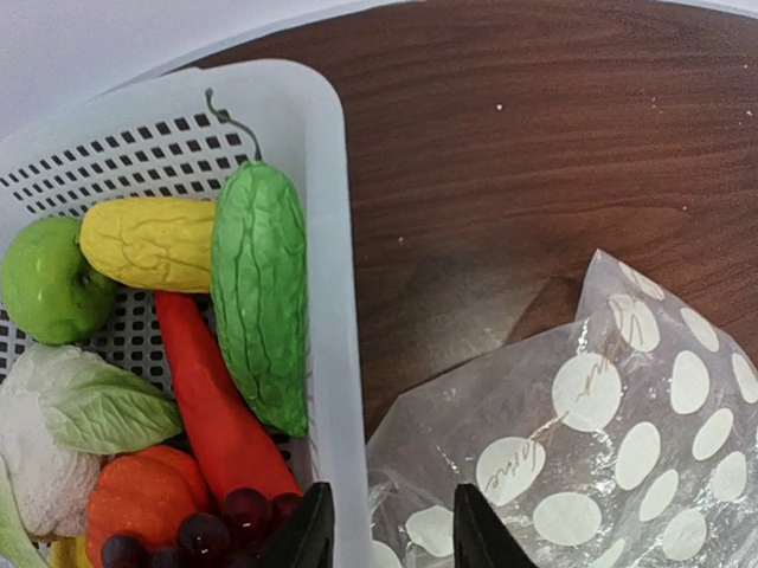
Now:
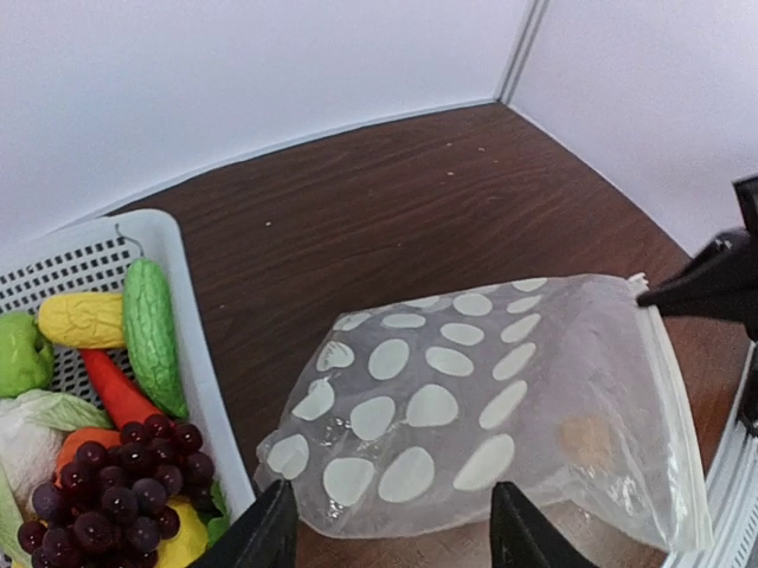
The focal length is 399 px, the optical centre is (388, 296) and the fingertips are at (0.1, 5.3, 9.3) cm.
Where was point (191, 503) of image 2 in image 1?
out of view
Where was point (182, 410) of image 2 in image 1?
[299, 428]
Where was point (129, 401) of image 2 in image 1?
[211, 413]
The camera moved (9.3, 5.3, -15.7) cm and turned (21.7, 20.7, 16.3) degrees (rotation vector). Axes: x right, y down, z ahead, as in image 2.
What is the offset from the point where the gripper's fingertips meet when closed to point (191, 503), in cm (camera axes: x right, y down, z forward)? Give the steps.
In image 1: out of view, so can't triangulate
Depth ~ 20.2 cm
Right of the camera ~ -12.2 cm
Down from the camera ~ 12.8 cm
From the fingertips = (right, down, depth) - fingertips = (-12.2, 12.8, 20.2) - (0.1, 5.3, 9.3) = (-12.3, 7.5, 10.9) cm
Would closing now pinch that exact spot? no
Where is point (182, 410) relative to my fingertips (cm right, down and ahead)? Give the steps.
In image 1: (299, 428)
Lens distortion: noticeable, but triangulation still works here
Without the rotation = (299, 428) rotated by (-21.7, -20.7, -16.3) degrees = (166, 735)
Shift in y = 735 - 410 = 325 px
Pixels from centre = 735 - 296 = 439 px
Depth = (focal length * move down - pixels from centre * move ahead) / shift = (399 * 5.3 - 439 * (-15.7)) / 325 = (2114.7 - (-6892.3)) / 325 = 9007 / 325 = 27.7 cm
Right of the camera ~ -16.2 cm
Down from the camera ~ 9.0 cm
From the fingertips = (right, down, depth) - fingertips = (-16.2, 9.0, 27.7) - (0.1, 5.3, 9.3) = (-16.3, 3.7, 18.4) cm
Would closing now pinch that exact spot? no
